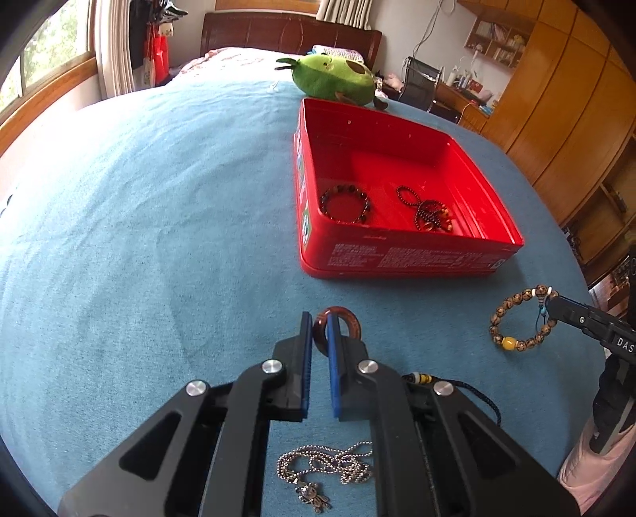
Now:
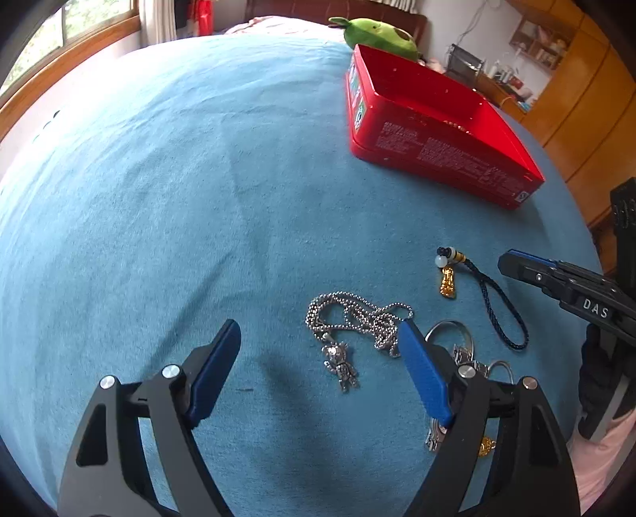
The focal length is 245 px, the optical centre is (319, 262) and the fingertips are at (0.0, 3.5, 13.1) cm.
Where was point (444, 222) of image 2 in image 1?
[409, 335]
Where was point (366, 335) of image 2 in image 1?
[332, 474]
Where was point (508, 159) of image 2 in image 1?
[482, 240]
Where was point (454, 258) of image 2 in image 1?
[418, 382]
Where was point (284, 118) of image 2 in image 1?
[223, 230]
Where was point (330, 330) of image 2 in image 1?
[299, 476]
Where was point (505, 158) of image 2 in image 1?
[480, 240]
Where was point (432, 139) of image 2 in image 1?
[394, 248]
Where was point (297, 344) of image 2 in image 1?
[273, 488]
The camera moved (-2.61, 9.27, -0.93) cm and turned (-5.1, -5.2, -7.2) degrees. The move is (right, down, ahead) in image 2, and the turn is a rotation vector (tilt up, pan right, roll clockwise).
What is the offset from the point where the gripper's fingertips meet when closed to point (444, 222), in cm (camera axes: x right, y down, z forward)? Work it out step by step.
Same point in image 1: (409, 335)
Lens distortion: too large to triangulate
Depth by eye ≈ 20.3 cm
Right of the camera ≈ 11.5 cm
Down from the camera ≈ -3.7 cm
Offset = (right, down, depth) - fingertips = (11.5, -3.7, 20.3) - (0.0, 3.5, 13.1) = (11.5, -7.2, 7.2) cm
Between the fingers? no
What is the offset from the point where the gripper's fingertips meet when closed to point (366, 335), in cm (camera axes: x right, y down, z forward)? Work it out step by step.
Same point in image 1: (332, 474)
Lens distortion: too large to triangulate
Depth by eye ≈ 14.6 cm
Right of the camera ≈ 2.9 cm
Down from the camera ≈ 4.6 cm
Offset = (right, down, depth) - fingertips = (2.9, 4.6, 14.6) - (0.0, 3.5, 13.1) = (2.9, 1.1, 1.5) cm
Between the fingers? maybe
